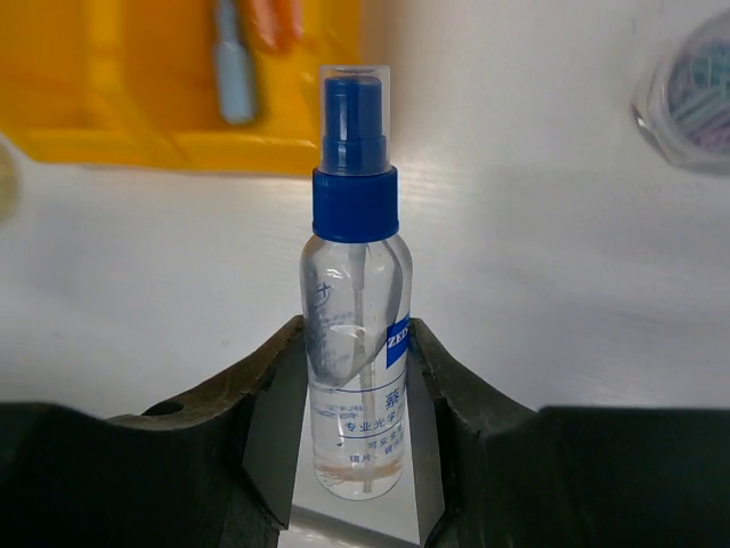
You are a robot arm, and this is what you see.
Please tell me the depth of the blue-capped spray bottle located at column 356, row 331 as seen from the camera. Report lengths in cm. 11.9 cm.
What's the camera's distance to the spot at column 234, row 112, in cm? 28.0 cm.
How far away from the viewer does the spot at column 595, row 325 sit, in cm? 24.9 cm.
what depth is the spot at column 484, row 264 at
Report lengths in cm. 26.3 cm.
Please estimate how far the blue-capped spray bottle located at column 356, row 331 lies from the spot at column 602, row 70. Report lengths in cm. 20.9 cm.
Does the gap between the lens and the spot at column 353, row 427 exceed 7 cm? Yes.
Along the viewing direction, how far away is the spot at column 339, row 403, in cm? 12.7 cm.
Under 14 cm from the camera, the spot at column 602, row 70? No.
